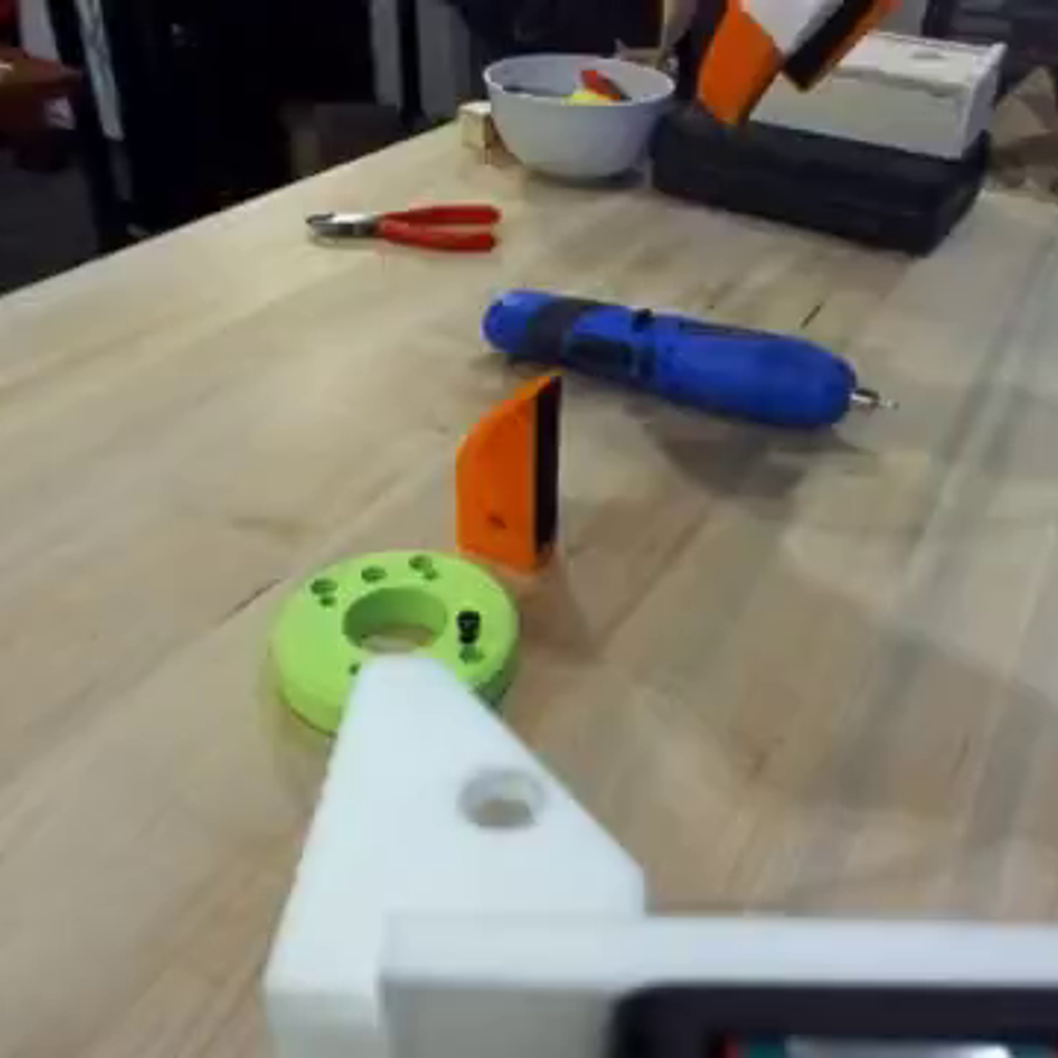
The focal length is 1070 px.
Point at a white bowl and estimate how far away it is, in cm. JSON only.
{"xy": [568, 104], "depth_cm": 79.0}
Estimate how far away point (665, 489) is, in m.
0.51
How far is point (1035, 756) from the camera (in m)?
0.39
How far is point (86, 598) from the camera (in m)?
0.42
